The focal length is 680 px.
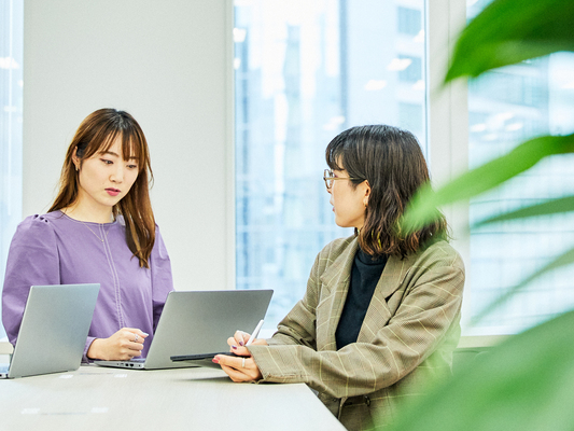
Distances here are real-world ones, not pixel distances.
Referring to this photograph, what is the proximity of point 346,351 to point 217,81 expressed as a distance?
2.12 meters

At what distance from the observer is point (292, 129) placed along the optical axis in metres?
3.55

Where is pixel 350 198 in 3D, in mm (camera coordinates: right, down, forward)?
(174, -46, 1869)

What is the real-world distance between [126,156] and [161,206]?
4.09ft

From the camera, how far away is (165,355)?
1715 millimetres

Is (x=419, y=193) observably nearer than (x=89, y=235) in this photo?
Yes

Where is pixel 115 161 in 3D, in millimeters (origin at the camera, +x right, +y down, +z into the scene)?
(-514, -163, 2070)

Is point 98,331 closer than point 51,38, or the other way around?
point 98,331

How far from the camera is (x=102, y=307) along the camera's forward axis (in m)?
2.02

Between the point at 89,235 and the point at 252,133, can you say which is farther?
the point at 252,133

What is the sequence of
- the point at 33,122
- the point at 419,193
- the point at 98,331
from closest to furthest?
the point at 419,193, the point at 98,331, the point at 33,122

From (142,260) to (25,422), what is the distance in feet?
3.16

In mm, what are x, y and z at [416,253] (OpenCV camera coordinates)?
(335, 99, 1760)

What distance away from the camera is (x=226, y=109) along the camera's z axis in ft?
11.2

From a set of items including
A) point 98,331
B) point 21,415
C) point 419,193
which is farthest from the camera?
point 98,331

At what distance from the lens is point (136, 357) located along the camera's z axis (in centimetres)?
196

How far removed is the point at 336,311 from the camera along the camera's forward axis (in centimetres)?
184

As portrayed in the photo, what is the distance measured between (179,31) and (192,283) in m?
1.23

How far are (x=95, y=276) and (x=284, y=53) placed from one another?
6.33 ft

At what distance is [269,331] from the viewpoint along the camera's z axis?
3.44 metres

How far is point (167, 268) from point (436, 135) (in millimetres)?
1876

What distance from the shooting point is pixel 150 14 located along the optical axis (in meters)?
3.32

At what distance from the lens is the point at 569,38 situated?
0.69ft
